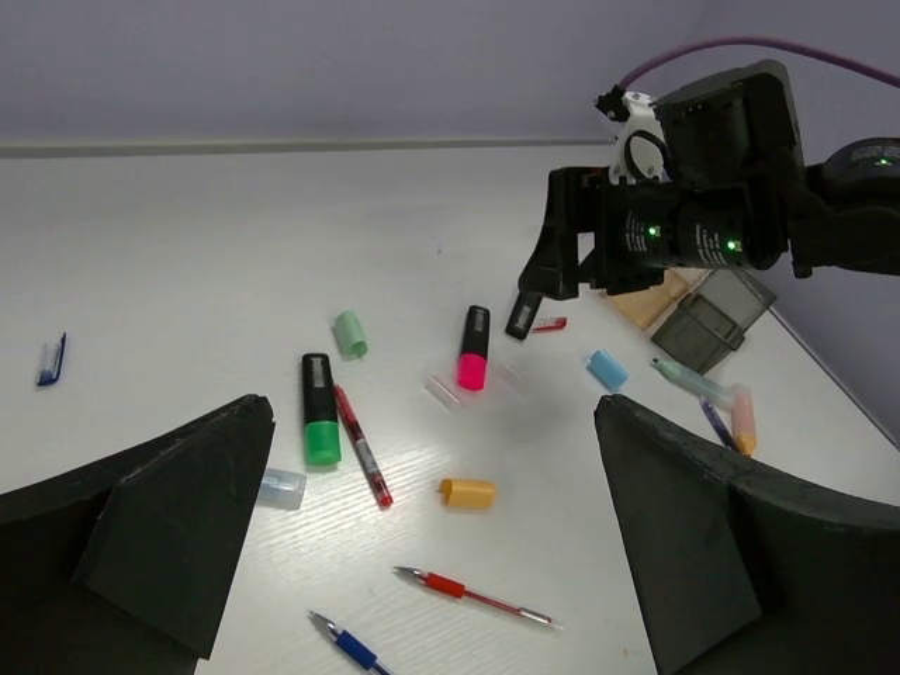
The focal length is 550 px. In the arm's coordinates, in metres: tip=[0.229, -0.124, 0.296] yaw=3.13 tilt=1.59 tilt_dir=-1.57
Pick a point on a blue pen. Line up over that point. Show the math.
Blue pen: at (345, 640)
Spot straight below the gripper: (318, 641)
Offset right in the picture ≈ 0.017 m
Offset up in the picture ≈ 0.000 m
Picture right, in the arm's axes = (cos(yaw), sin(yaw)) = (cos(3.13), sin(3.13)) = (-1.000, 0.012)
Picture up, in the arm's axes = (-sin(yaw), cos(yaw)) = (-0.012, -1.000)
Move = offset right · picture right + offset up · picture up = 0.017 · (-1.000, 0.012) + 0.000 · (-0.012, -1.000) = (-0.017, 0.000) m
New position = tip + move = (0.229, -0.124) + (-0.017, 0.000) = (0.212, -0.124) m
Length of the move = √((-0.017)² + 0.000²) = 0.017 m
Lined up before moving (within 0.02 m)? 0.017 < 0.02, so yes
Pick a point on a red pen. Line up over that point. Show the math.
Red pen: at (370, 467)
Spot straight below the gripper: (318, 641)
Offset right in the picture ≈ 0.022 m
Offset up in the picture ≈ 0.126 m
Picture right, in the arm's axes = (cos(yaw), sin(yaw)) = (cos(3.13), sin(3.13)) = (-1.000, 0.012)
Picture up, in the arm's axes = (-sin(yaw), cos(yaw)) = (-0.012, -1.000)
Move = offset right · picture right + offset up · picture up = 0.022 · (-1.000, 0.012) + 0.126 · (-0.012, -1.000) = (-0.024, -0.126) m
New position = tip + move = (0.229, -0.124) + (-0.024, -0.126) = (0.205, -0.250) m
Length of the move = √((-0.024)² + (-0.126)²) = 0.128 m
Lined up before moving (within 0.02 m)? 0.128 ≥ 0.02, so no
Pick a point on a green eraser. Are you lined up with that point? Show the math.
Green eraser: at (348, 331)
Spot straight below the gripper: (318, 641)
Offset right in the picture ≈ -0.014 m, ignoring height (the point only appears right of the landing spot because of the viewpoint)
Offset up in the picture ≈ 0.250 m
Picture right, in the arm's axes = (cos(yaw), sin(yaw)) = (cos(3.13), sin(3.13)) = (-1.000, 0.012)
Picture up, in the arm's axes = (-sin(yaw), cos(yaw)) = (-0.012, -1.000)
Move = offset right · picture right + offset up · picture up = -0.014 · (-1.000, 0.012) + 0.250 · (-0.012, -1.000) = (0.011, -0.250) m
New position = tip + move = (0.229, -0.124) + (0.011, -0.250) = (0.240, -0.374) m
Length of the move = √(0.011² + (-0.250)²) = 0.250 m
Lined up (within 0.02 m)? 0.250 ≥ 0.02, so no
